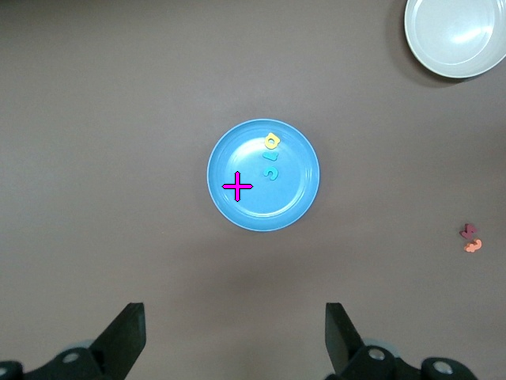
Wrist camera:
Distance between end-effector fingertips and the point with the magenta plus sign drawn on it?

roughly 40.0 cm

